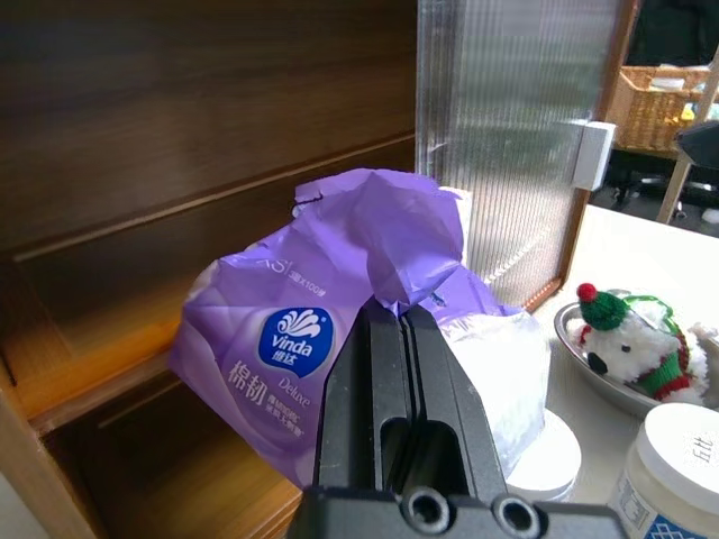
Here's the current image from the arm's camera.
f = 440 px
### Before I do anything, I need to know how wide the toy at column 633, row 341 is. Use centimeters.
7.4 centimeters.

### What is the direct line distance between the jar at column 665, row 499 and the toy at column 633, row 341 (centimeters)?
15.1 centimeters.

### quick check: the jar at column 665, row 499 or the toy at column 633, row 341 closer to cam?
The jar.

